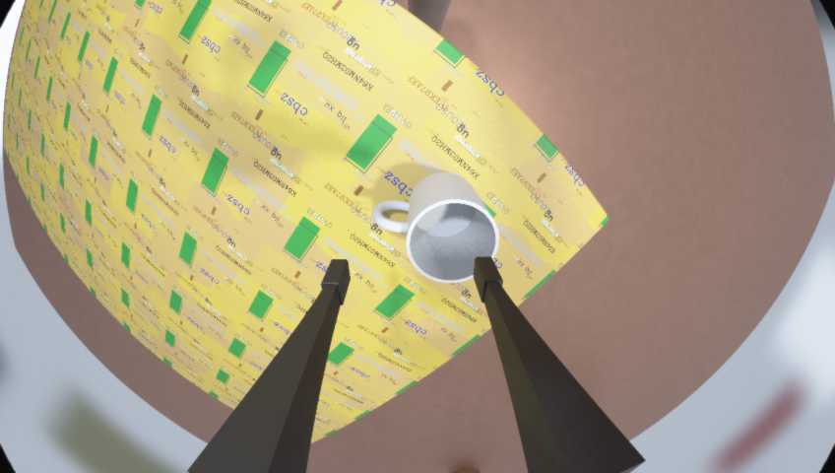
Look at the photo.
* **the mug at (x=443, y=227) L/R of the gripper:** right
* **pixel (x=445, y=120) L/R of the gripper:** right
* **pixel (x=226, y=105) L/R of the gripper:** left
